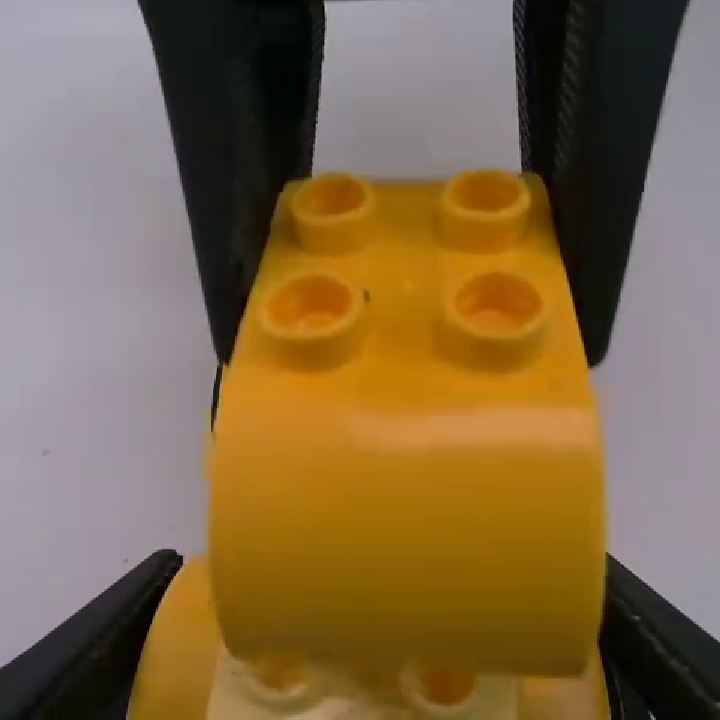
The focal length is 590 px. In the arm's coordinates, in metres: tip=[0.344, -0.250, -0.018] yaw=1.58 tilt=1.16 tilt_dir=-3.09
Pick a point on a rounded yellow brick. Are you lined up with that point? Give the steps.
Rounded yellow brick: pixel (401, 512)
Spot straight below the gripper: (371, 578)
Gap right in the image ≈ 0.008 m
Gap up in the image ≈ -0.014 m (measured parallel to the ground, though from here the point appears above the landing spot)
Image right, in the arm's axes = (cos(yaw), sin(yaw)) = (cos(1.58), sin(1.58)) = (-0.009, 1.000)
Image up, in the arm's axes = (-sin(yaw), cos(yaw)) = (-1.000, -0.009)
Move = gap right × image right + gap up × image up = 0.008 × (-0.009, 1.000) + (-0.014) × (-1.000, -0.009) = (0.014, 0.008) m
Target = tip + move = (0.344, -0.250) + (0.014, 0.008) = (0.358, -0.242) m
Distance to move = √(0.014² + 0.008²) = 0.016 m
Lined up (within 0.02 m)? 0.016 < 0.02, so yes
